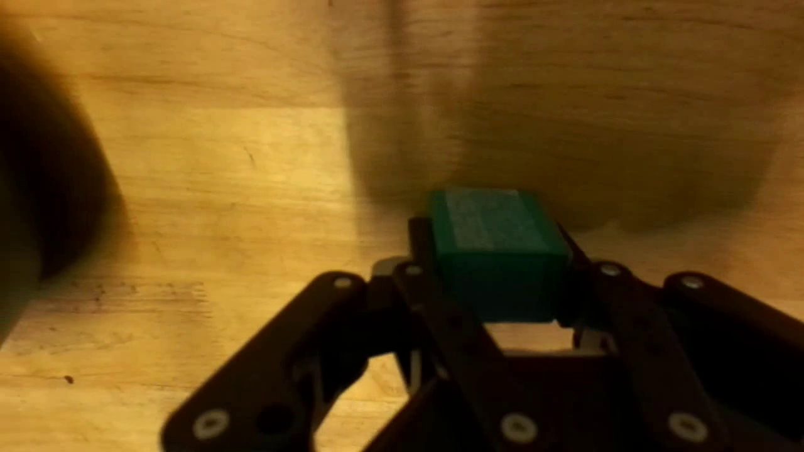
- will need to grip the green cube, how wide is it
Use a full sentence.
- A grasp on the green cube requires a jaw opening of about 4.0 centimeters.
